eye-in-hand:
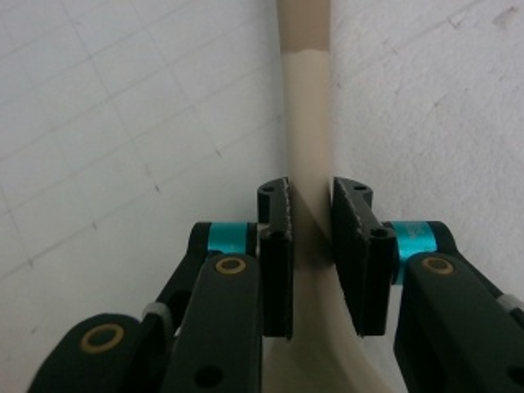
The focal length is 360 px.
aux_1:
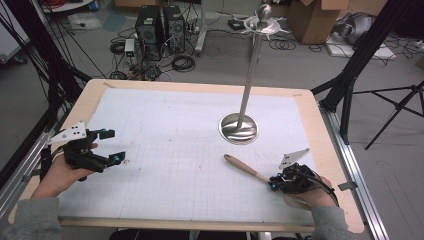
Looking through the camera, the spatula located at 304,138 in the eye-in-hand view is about four inches away.
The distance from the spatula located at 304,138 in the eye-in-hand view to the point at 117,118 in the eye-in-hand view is three inches.
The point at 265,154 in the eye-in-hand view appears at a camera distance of five inches.
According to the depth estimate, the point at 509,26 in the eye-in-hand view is five inches from the camera.
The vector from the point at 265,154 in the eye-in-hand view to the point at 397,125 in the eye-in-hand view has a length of two inches.
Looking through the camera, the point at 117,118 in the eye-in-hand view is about five inches away.
